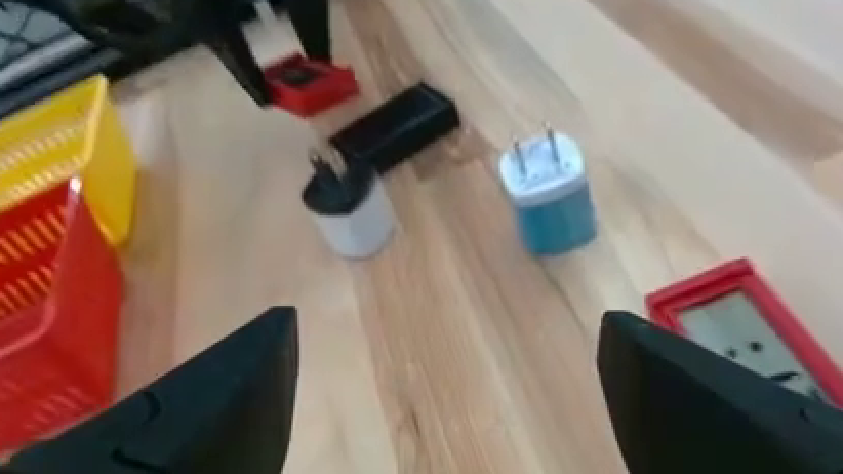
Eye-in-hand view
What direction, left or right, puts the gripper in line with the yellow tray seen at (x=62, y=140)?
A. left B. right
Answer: A
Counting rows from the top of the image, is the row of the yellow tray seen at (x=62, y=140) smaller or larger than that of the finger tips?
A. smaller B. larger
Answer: A
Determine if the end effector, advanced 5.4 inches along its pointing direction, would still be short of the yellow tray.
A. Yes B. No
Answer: A
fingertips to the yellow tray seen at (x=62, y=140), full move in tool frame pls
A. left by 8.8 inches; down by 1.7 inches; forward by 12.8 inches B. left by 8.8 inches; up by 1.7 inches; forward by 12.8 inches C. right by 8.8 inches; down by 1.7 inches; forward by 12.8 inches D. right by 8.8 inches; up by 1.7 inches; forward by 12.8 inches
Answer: A
